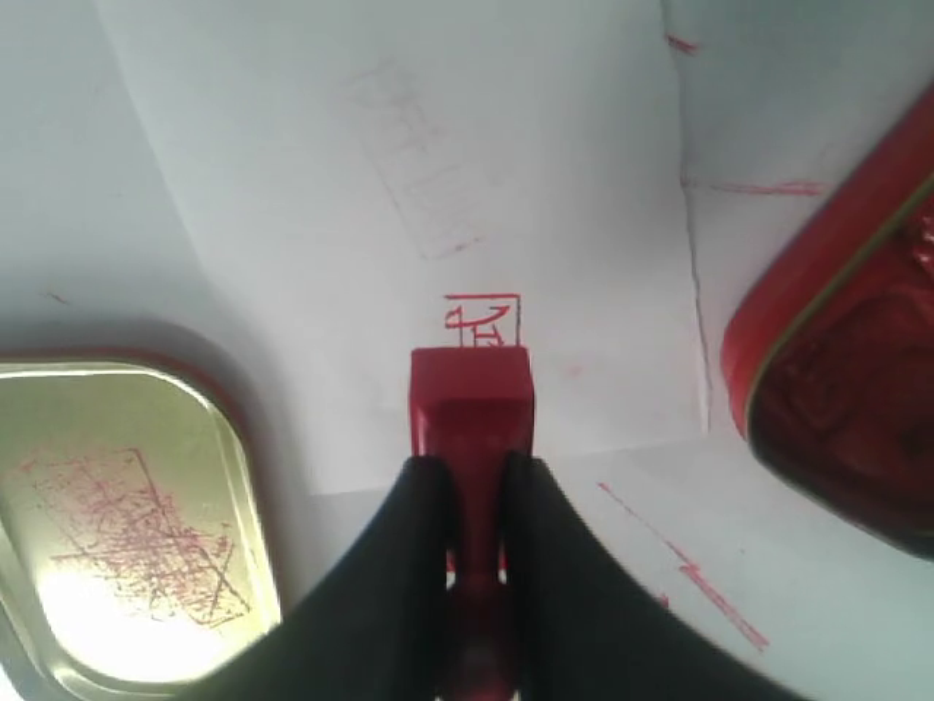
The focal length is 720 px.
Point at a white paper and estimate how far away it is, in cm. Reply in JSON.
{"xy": [374, 159], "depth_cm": 14.6}
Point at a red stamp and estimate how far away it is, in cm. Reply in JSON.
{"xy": [485, 320], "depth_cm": 16.0}
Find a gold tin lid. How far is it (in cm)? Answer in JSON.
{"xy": [137, 584], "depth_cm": 19.8}
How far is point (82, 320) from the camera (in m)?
0.164
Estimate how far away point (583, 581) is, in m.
0.079
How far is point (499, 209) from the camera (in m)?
0.149
